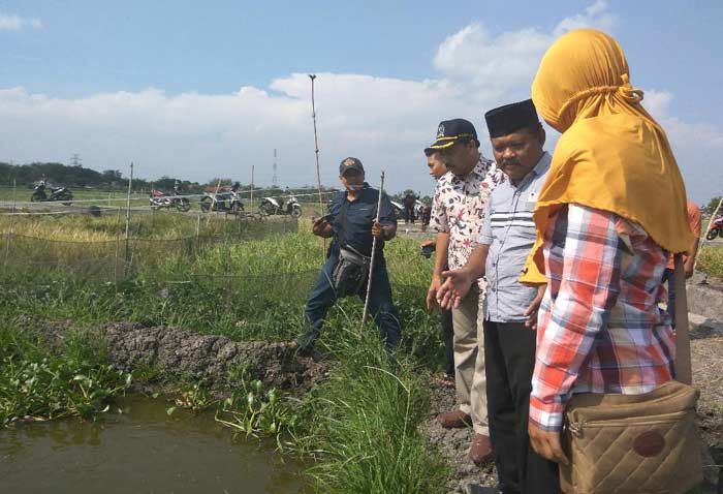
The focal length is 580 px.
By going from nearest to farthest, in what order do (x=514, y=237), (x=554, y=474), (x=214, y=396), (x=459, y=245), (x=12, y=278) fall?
1. (x=554, y=474)
2. (x=514, y=237)
3. (x=459, y=245)
4. (x=214, y=396)
5. (x=12, y=278)

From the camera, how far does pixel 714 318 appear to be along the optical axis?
6043 mm

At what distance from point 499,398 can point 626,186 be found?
1.09 m

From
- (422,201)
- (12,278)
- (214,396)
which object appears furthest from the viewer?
(422,201)

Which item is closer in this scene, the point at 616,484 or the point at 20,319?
the point at 616,484

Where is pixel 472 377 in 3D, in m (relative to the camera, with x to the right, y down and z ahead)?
(0.60, 0.71, 3.13)

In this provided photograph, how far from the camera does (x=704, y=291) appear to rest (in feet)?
21.1

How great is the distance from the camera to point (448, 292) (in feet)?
7.63

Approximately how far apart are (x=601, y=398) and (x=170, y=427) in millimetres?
3119

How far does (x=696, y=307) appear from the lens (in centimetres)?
646

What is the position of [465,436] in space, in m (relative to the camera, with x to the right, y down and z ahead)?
(0.55, 1.00, 3.05)

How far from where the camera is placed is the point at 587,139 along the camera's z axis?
133 centimetres

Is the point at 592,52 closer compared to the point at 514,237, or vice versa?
the point at 592,52

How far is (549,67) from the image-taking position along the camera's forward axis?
148cm

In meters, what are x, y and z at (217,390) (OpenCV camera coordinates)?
(-1.03, 1.03, 4.14)

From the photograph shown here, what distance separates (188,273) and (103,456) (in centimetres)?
283

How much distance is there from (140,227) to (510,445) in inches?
443

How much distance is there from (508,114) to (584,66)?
72cm

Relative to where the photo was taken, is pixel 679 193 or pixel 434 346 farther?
pixel 434 346

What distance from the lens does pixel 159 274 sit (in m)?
5.96

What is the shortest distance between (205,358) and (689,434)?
11.4ft

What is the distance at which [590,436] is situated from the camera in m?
1.35

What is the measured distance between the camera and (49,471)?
3182 mm
